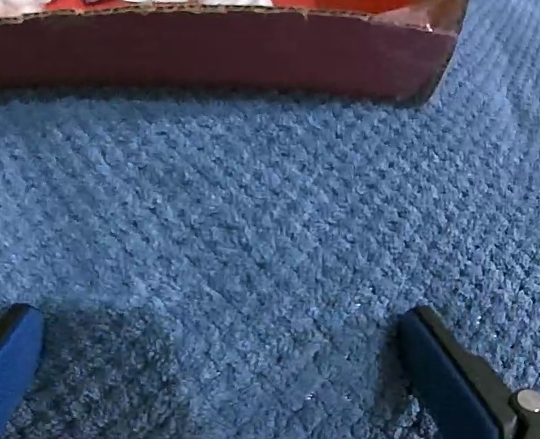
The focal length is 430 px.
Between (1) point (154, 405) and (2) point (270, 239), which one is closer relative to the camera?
(1) point (154, 405)

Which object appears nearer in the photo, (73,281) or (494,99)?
(73,281)

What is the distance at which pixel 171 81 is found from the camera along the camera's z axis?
0.14 m

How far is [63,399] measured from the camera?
0.09 m

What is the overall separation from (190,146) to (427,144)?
0.283ft

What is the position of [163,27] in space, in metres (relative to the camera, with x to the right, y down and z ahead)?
(-0.030, -0.055, 0.110)

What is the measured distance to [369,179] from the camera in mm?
136

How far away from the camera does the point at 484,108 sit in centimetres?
16.6

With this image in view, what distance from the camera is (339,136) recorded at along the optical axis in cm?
14.5

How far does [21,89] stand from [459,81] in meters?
0.19

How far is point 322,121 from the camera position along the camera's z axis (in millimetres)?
147

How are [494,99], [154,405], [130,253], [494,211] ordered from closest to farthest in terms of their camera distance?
[154,405] → [130,253] → [494,211] → [494,99]

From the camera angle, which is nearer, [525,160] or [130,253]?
[130,253]

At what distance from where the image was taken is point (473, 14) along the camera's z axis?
216mm

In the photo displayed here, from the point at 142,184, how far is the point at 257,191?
0.04m

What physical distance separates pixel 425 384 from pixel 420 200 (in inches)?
2.46

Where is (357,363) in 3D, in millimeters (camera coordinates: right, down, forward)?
(23, 37, 104)

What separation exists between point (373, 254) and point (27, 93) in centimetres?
13.5

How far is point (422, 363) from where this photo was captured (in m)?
0.10

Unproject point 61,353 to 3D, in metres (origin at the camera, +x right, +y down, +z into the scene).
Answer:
(-0.052, 0.035, 0.095)

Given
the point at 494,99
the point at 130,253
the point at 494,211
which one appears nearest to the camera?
the point at 130,253

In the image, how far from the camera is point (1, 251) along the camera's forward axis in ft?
0.35

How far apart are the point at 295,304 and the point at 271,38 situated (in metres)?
0.08
